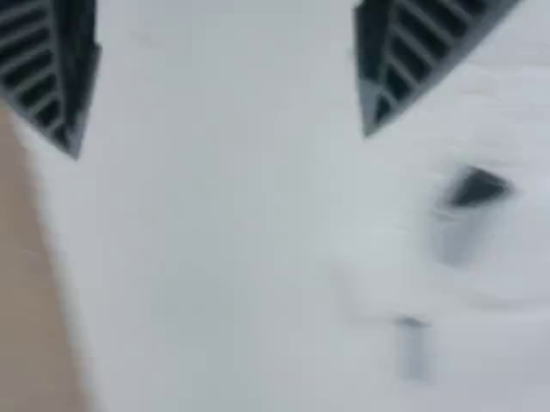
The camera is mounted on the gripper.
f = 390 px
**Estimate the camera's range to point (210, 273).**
0.29 meters.

